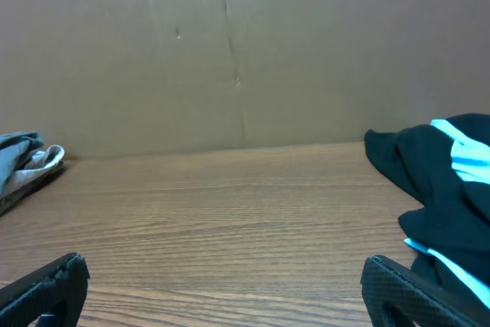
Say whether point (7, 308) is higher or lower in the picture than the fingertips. Lower.
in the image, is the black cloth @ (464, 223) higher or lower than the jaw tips Higher.
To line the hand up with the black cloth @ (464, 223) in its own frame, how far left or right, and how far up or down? 25.2 cm to the right, 11.6 cm down.
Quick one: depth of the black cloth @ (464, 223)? 30.8 cm.
